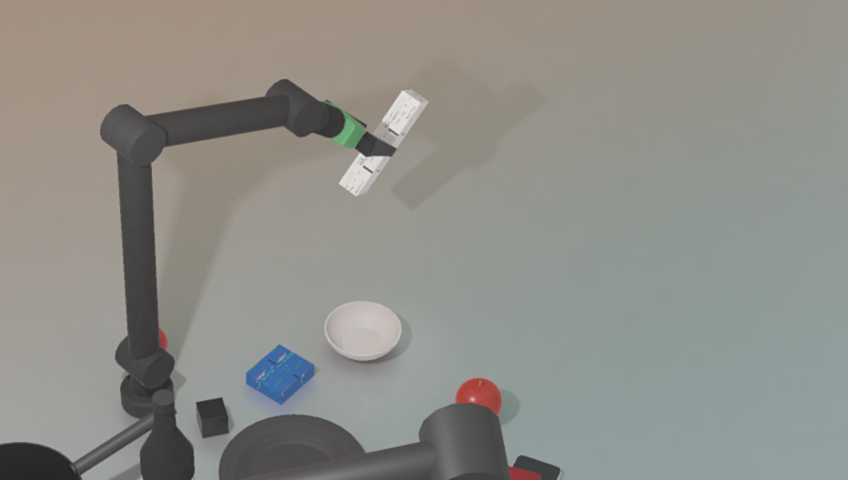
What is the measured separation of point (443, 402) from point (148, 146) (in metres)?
0.69

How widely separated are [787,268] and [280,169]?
2.943 feet

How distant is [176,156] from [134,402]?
624mm

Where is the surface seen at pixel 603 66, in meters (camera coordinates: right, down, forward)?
(0.339, -0.328, 3.879)

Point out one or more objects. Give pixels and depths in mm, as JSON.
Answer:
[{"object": "cube", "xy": [212, 417], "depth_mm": 3127}, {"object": "bowl", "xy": [362, 330], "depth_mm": 3331}]

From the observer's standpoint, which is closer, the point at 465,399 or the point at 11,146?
the point at 465,399

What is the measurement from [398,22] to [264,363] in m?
0.96

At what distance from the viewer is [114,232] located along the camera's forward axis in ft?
11.42

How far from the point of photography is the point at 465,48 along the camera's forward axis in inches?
153.61

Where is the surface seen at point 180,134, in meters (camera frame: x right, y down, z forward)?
(-0.340, -0.147, 2.870)

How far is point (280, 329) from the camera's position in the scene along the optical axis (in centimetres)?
333.0

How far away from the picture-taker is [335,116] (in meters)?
3.10

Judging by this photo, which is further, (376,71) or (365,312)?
(376,71)

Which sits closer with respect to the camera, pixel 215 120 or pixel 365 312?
pixel 215 120

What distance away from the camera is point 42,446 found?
2972 mm

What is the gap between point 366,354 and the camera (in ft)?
10.80

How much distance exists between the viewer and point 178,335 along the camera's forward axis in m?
3.31

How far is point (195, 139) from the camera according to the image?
114.09 inches
